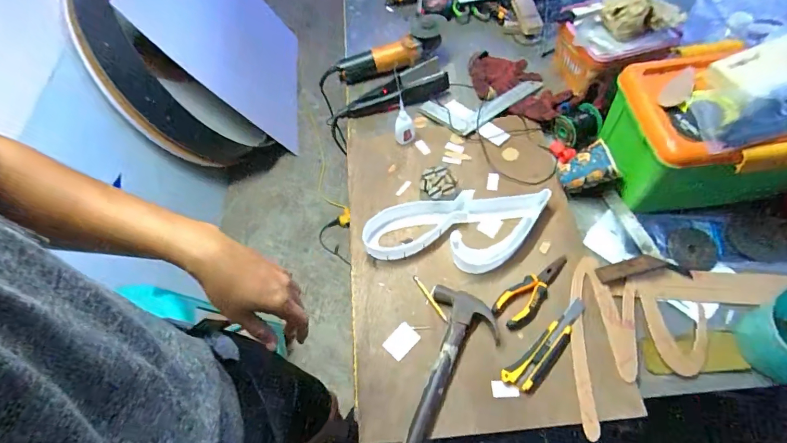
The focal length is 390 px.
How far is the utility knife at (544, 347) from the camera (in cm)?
60.4
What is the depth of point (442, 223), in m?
0.686
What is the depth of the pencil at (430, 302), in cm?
67.2
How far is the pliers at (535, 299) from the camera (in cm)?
65.4
